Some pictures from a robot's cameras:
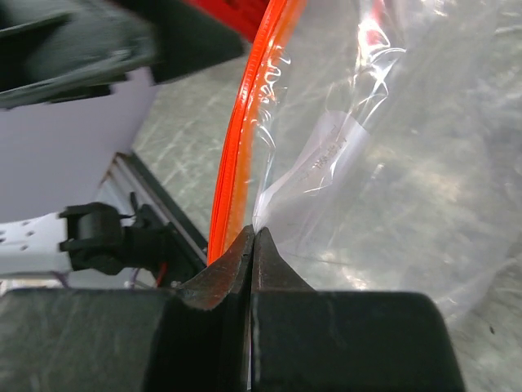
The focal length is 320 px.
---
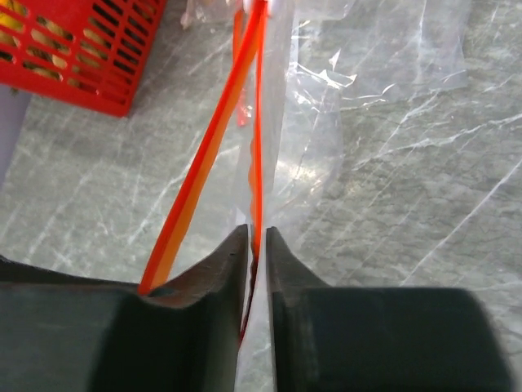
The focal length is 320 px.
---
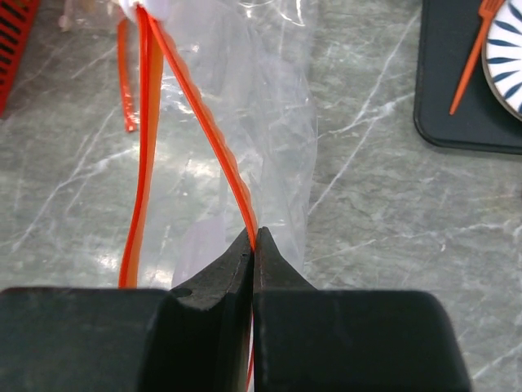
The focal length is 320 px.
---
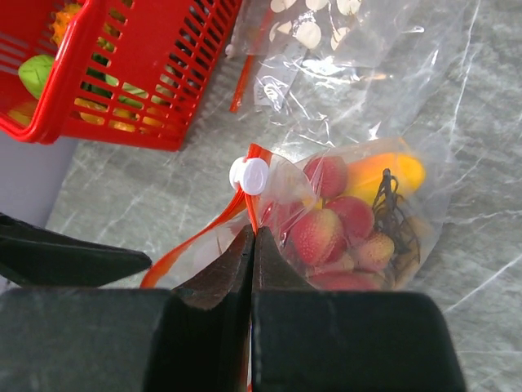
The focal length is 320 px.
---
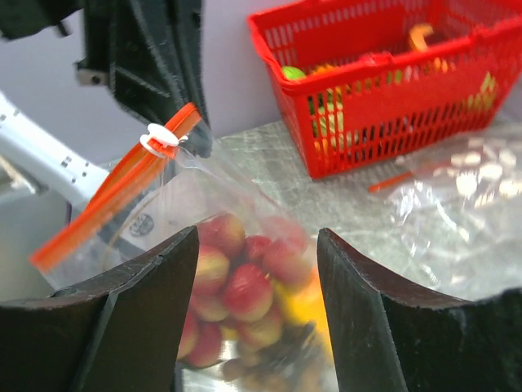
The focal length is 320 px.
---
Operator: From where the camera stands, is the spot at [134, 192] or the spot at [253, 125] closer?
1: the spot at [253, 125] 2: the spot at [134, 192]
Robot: 2
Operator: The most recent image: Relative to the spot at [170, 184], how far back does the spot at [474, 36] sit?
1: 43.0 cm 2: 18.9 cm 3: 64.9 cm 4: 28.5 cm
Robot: 4
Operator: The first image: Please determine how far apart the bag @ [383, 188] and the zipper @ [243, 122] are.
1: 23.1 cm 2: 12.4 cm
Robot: 1
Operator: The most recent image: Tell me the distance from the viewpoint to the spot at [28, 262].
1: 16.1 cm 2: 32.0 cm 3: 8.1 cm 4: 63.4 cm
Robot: 4
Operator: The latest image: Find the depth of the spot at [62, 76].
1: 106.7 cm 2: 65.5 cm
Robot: 2
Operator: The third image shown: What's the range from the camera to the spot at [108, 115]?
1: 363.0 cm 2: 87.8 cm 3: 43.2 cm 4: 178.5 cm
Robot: 3
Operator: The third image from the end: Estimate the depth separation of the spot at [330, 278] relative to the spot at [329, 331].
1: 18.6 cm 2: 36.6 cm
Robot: 2
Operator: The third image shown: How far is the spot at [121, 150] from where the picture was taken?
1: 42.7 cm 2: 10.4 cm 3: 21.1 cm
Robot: 1
